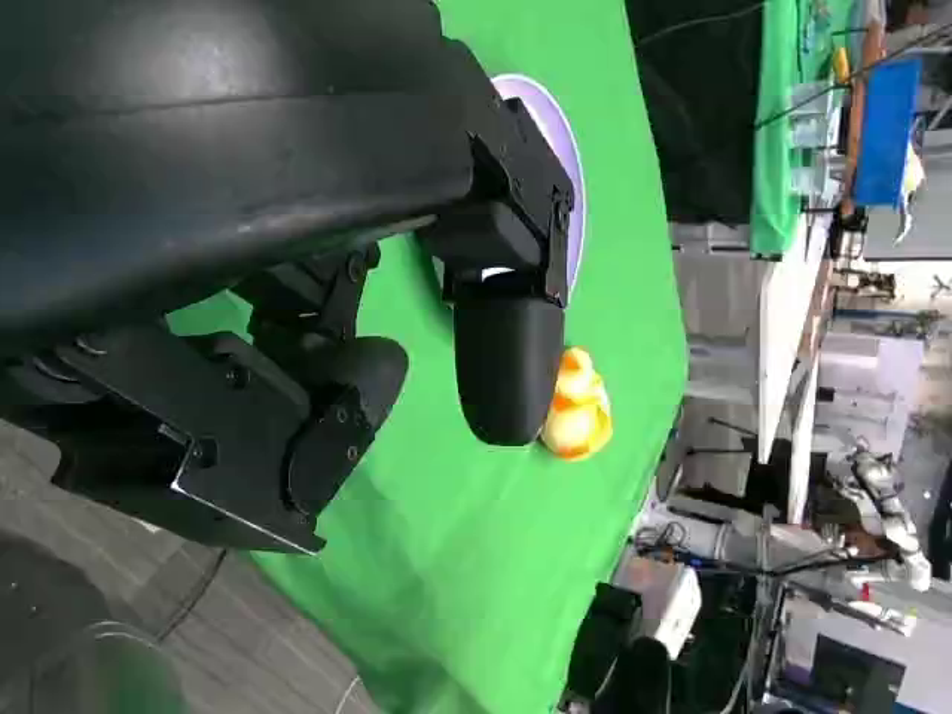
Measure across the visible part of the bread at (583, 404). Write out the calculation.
Real size ≈ 8.9 cm
Opposite edges: (569, 460), (594, 367)
Size in pixels = √((594 − 569)² + (460 − 367)²) = 96 px
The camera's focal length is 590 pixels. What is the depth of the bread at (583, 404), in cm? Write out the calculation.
Depth = focal length × real size ÷ size in pixels = 590 × 8.9 ÷ 96 = 54.7 cm
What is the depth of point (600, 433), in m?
0.538
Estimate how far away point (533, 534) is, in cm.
54.4
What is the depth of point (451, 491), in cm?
42.9
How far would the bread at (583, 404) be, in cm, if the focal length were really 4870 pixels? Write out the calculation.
Depth = focal length × real size ÷ size in pixels = 4870 × 8.9 ÷ 96 = 451.5 cm
